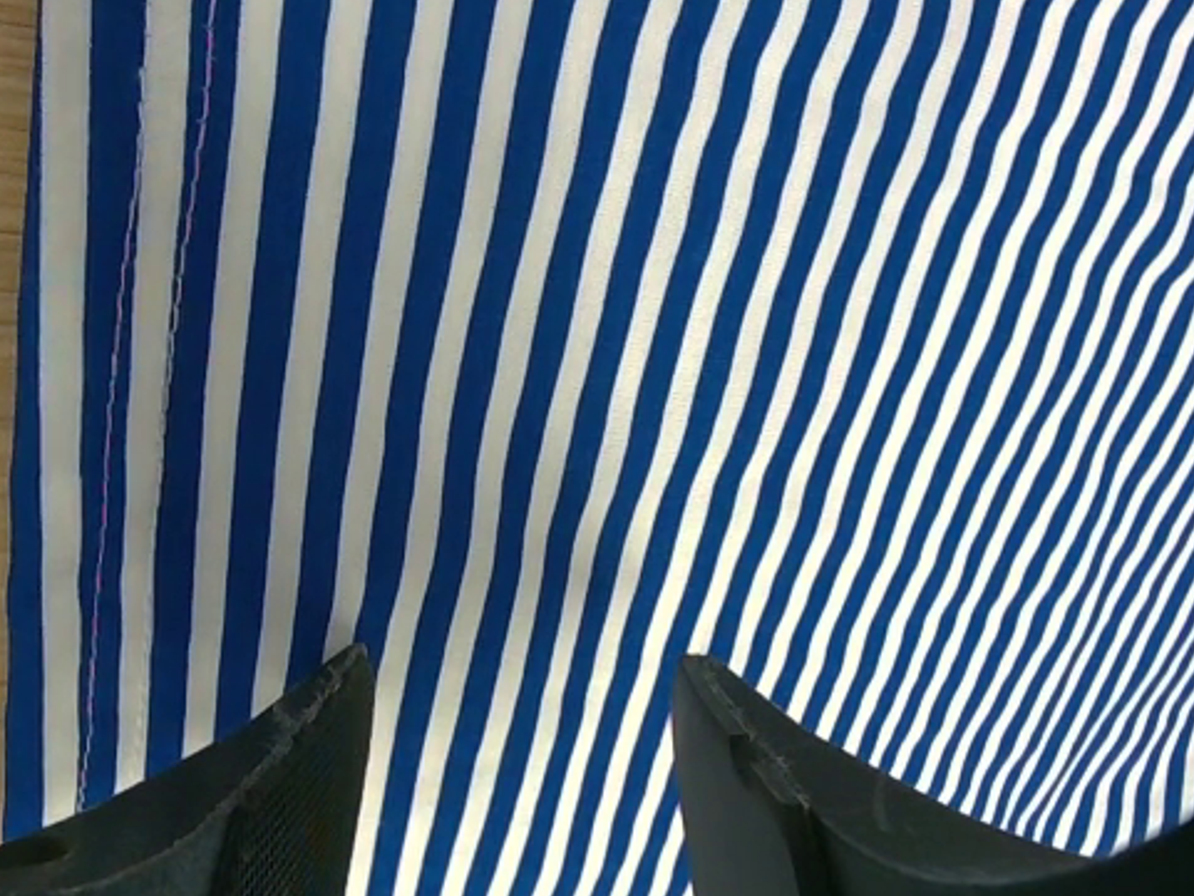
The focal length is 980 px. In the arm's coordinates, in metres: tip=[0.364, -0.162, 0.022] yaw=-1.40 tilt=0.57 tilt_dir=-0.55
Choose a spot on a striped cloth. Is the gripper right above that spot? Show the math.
Striped cloth: pixel (539, 321)
Spot straight below the gripper: (498, 634)
Gap right in the image ≈ 0.007 m
Gap up in the image ≈ 0.051 m
Image right, in the arm's axes = (cos(yaw), sin(yaw)) = (cos(-1.40), sin(-1.40)) = (0.170, -0.985)
Image up, in the arm's axes = (-sin(yaw), cos(yaw)) = (0.985, 0.170)
Move = gap right × image right + gap up × image up = 0.007 × (0.170, -0.985) + 0.051 × (0.985, 0.170) = (0.051, 0.002) m
Goal = tip + move = (0.364, -0.162) + (0.051, 0.002) = (0.415, -0.160) m
Length of the move = √(0.051² + 0.002²) = 0.051 m
Lined up (within 0.02 m)? 0.051 ≥ 0.02, so no
